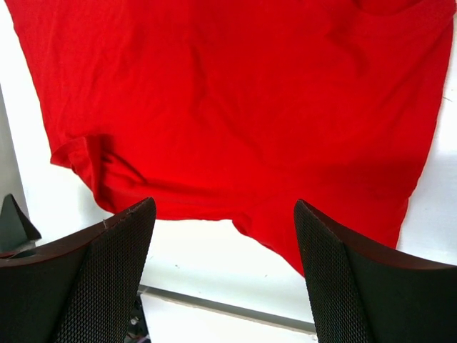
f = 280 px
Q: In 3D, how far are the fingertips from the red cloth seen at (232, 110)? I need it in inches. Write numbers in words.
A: eight inches
